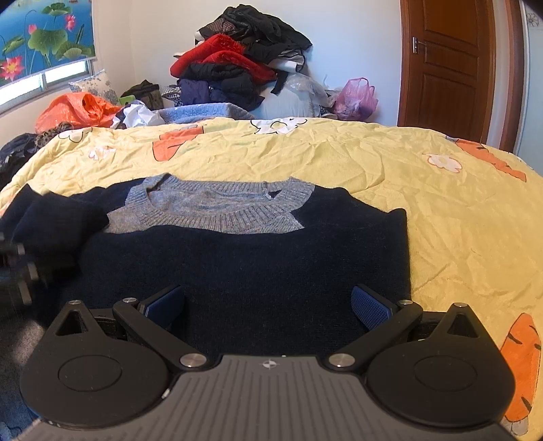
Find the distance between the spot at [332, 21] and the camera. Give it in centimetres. Roughly 146.5cm.
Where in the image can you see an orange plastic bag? [74, 109]
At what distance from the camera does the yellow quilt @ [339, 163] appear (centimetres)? 29.6cm or so.
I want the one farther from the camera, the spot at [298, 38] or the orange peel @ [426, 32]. This image doesn't seem to have an orange peel in it.
